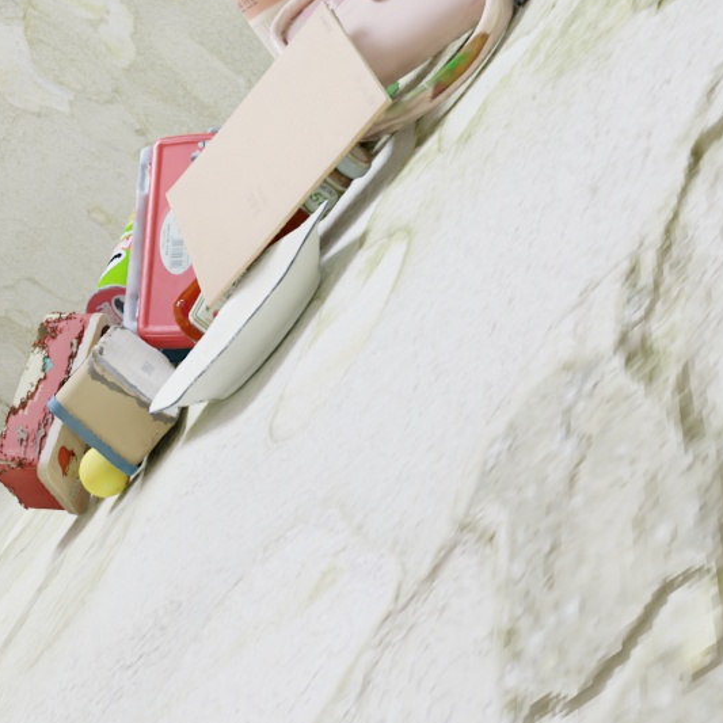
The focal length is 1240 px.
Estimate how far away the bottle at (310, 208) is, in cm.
97.3
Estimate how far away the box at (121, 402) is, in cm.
97.6
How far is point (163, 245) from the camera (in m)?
1.085
